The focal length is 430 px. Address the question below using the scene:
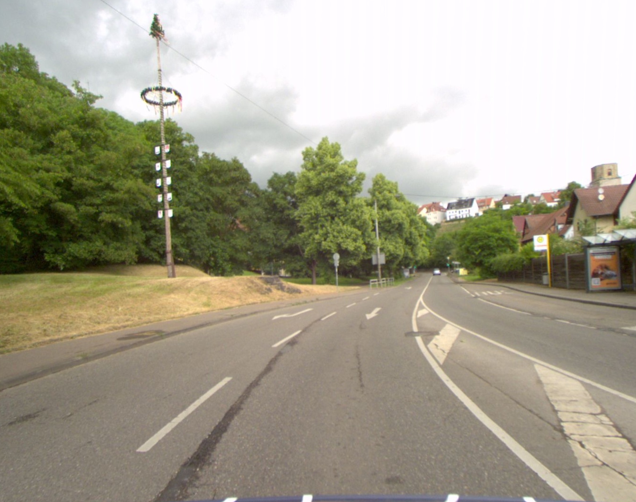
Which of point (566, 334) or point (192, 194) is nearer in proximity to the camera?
point (566, 334)

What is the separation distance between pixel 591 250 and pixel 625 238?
3099 millimetres

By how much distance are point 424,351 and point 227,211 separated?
5496 cm

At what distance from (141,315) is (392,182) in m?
57.3

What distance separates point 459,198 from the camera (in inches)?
1412

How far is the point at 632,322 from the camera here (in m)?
12.2

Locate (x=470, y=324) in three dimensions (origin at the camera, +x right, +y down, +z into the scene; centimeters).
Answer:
(476, 230, 1345)

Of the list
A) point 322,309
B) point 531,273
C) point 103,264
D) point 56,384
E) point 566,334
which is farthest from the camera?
point 103,264

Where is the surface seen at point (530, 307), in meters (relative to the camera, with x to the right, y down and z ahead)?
(8.96, 2.42, 18.31)

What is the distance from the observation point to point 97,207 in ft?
111

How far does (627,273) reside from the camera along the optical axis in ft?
67.3

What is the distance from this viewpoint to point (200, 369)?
310 inches

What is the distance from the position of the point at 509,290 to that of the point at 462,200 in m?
9.11

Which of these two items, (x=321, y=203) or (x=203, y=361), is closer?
(x=203, y=361)

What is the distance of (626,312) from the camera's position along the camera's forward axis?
14.5 metres

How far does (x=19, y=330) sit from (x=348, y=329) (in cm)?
913

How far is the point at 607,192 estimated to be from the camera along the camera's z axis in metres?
49.1

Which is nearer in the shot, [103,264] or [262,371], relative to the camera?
[262,371]

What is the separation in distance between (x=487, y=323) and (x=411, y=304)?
332 inches

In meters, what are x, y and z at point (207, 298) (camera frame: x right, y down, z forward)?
(-5.69, 2.46, 22.00)

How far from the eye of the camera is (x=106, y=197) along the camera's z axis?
34537 mm

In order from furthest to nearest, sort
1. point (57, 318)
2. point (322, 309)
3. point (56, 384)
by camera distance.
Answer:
1. point (322, 309)
2. point (57, 318)
3. point (56, 384)

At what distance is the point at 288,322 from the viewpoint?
50.6 feet
